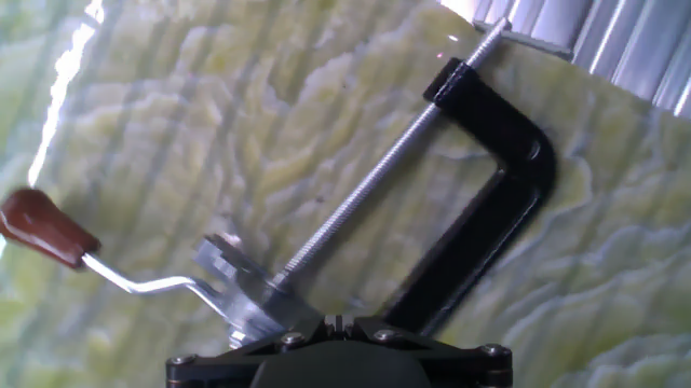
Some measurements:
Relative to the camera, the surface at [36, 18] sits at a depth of 40 cm.
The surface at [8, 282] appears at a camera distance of 42 cm.
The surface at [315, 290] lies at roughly 42 cm from the camera.
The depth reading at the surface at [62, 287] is 42 cm.
